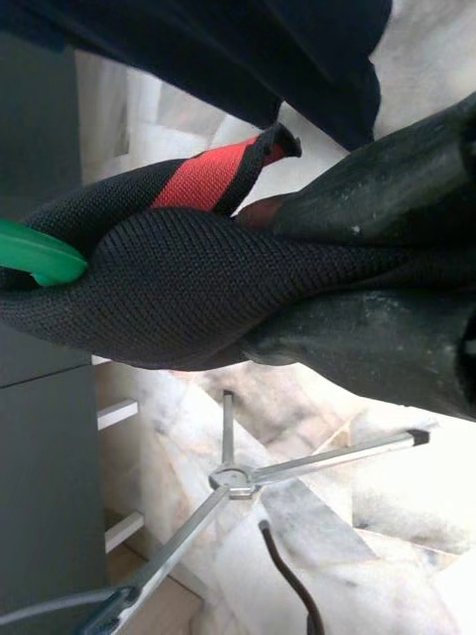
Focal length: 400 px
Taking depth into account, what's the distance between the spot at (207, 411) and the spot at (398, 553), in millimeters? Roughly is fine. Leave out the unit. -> 521
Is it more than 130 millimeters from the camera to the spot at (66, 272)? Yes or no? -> No
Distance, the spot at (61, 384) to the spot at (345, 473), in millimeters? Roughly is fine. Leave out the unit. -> 644
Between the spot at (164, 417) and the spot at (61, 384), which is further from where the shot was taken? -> spot at (164, 417)
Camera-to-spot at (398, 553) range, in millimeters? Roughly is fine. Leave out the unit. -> 794
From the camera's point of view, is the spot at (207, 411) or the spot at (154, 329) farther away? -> spot at (207, 411)
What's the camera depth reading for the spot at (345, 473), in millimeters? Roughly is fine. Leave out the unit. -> 830
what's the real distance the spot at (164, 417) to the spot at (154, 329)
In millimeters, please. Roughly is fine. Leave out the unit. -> 1119
